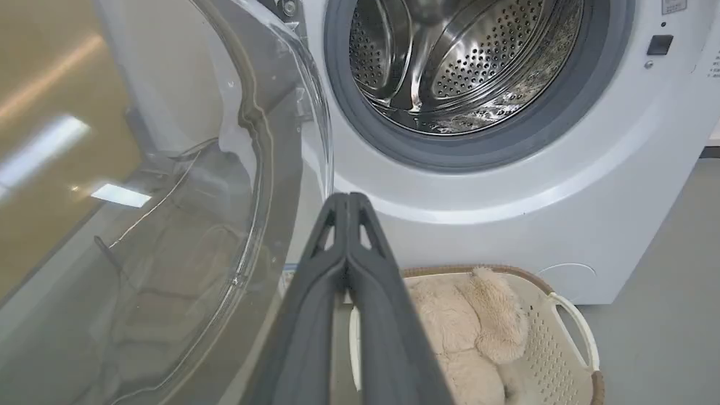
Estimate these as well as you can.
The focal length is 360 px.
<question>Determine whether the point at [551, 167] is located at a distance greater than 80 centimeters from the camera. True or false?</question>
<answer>false</answer>
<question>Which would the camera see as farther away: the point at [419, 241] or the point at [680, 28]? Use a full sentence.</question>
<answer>Of the two, the point at [419, 241] and the point at [680, 28], the farther is the point at [419, 241].</answer>
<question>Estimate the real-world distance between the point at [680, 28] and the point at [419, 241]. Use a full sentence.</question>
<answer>Taking depth into account, the point at [680, 28] and the point at [419, 241] are 40.7 centimeters apart.</answer>
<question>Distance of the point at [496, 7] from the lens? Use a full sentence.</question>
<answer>The point at [496, 7] lies at roughly 65.2 centimeters from the camera.</answer>
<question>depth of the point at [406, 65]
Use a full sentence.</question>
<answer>The camera's distance to the point at [406, 65] comes out to 77.0 centimeters.</answer>
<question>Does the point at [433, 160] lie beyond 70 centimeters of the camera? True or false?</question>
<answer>false</answer>
